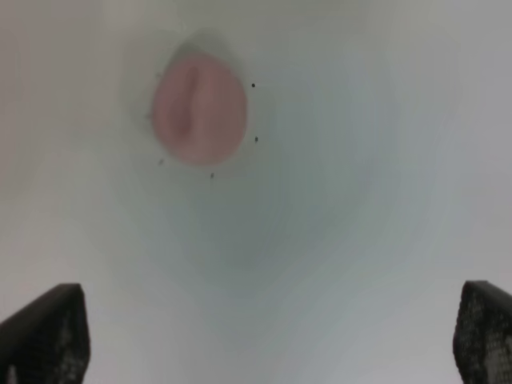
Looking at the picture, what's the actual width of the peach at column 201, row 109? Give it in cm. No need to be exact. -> about 7 cm
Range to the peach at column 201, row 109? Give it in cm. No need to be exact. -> about 32 cm
